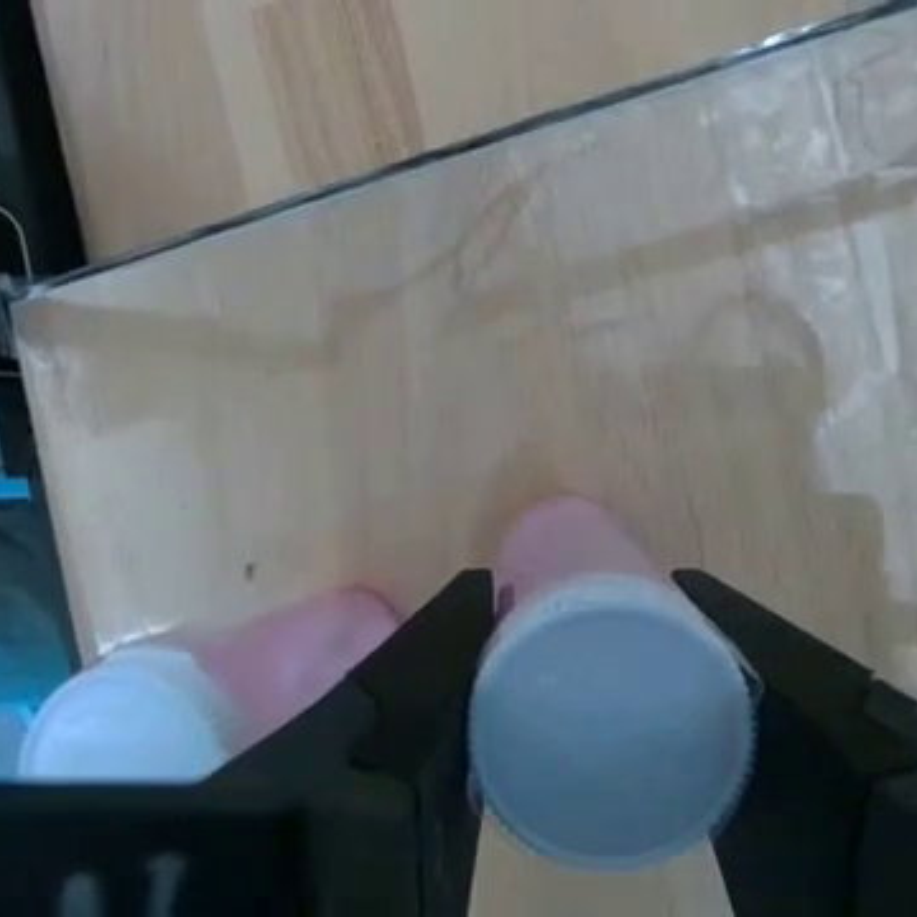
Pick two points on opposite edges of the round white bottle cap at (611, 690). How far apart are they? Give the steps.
Actual span ≈ 2.6 cm
Opposite edges: (611, 574), (611, 867)
Span in pixels = 867 − 574 = 293 px
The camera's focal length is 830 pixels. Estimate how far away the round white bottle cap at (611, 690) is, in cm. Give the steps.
Depth = focal length × actual span / span in pixels = 830 × 2.6 / 293 = 7.4 cm
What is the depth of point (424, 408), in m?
0.15
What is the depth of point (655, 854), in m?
0.07
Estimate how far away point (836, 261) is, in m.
0.13
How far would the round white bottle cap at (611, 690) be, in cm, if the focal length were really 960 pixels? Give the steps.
Depth = focal length × actual span / span in pixels = 960 × 2.6 / 293 = 8.5 cm
